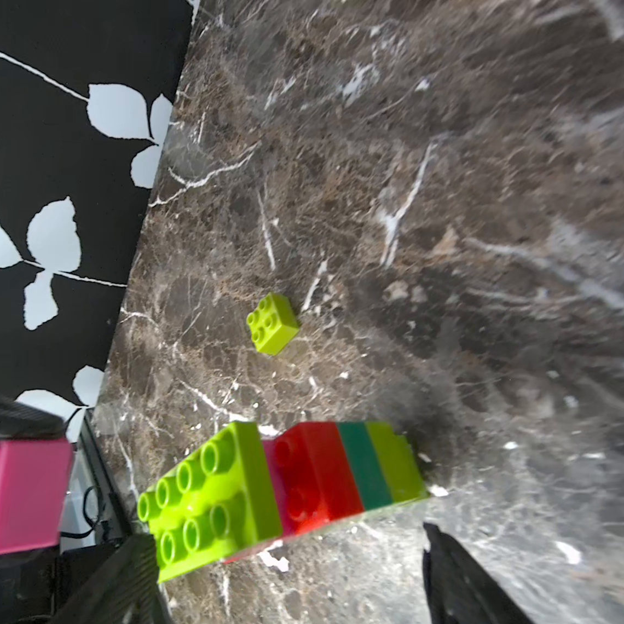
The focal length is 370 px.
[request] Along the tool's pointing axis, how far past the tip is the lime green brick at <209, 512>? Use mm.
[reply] 16 mm
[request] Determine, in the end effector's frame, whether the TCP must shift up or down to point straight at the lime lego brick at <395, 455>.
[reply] Down
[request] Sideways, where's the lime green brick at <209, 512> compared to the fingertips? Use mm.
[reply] 25 mm to the left
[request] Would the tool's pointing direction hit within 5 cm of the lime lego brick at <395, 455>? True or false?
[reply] False
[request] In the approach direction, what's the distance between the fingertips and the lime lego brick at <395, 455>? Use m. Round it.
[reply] 0.07 m
